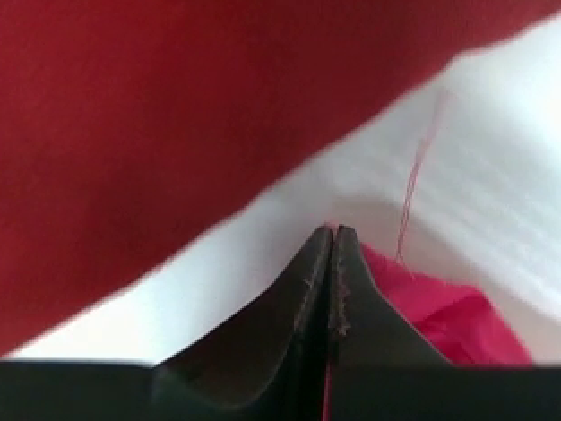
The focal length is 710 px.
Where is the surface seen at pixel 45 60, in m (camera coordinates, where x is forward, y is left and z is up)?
(0.118, 0.038, 0.025)

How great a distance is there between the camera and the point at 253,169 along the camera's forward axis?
0.132 metres

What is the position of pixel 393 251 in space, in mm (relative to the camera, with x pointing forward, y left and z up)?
(165, -27, -10)

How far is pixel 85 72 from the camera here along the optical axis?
11.9cm

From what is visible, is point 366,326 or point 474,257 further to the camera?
point 474,257

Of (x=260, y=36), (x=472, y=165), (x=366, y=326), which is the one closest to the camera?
(x=366, y=326)

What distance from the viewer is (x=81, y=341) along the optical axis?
170mm

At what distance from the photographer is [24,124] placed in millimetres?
122

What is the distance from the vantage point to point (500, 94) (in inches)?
5.93

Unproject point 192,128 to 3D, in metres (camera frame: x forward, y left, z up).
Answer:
(0.125, 0.015, 0.014)

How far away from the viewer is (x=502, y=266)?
0.168m

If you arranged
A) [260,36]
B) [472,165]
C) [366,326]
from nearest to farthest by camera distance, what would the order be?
[366,326], [260,36], [472,165]

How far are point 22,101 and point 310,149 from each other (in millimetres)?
50

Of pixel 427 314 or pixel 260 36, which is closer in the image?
pixel 260 36

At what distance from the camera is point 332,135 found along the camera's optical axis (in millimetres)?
130

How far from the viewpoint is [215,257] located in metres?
0.164

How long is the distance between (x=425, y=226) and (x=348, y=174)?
0.075 ft

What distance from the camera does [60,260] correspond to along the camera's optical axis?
13.6cm

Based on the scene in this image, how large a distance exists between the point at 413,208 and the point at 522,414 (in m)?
0.130

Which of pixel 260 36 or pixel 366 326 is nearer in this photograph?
pixel 366 326

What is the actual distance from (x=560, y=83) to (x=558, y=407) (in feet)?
0.437

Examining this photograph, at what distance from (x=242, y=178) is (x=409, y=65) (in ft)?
0.122
